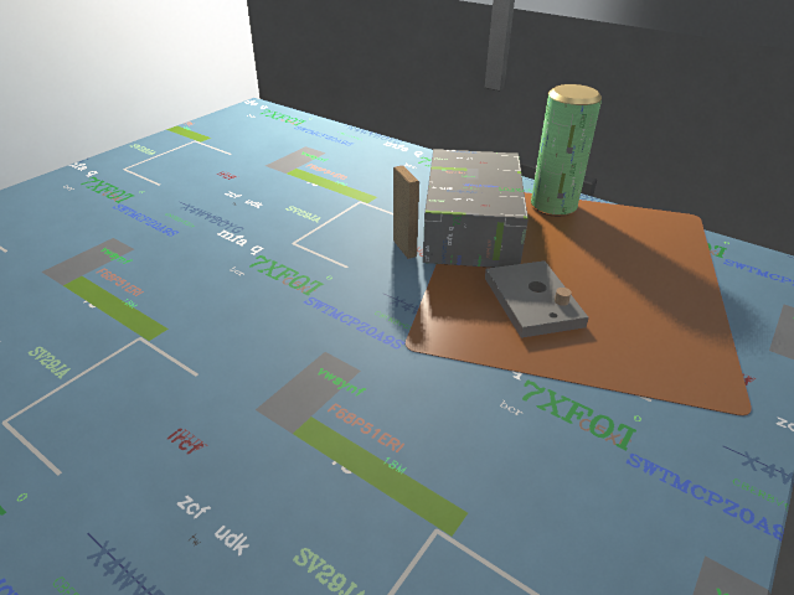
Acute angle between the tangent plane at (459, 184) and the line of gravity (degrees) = 90
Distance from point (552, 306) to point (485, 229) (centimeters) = 9.9
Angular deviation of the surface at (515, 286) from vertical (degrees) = 90
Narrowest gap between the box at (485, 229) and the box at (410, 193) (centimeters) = 0.6
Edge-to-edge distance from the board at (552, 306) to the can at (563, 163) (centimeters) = 10.8
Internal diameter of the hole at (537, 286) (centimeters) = 1.7
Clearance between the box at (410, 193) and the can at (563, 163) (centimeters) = 16.4
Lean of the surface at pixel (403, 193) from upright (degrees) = 0
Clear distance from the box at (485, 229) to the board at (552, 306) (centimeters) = 0.6
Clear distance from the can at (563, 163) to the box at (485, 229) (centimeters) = 2.1
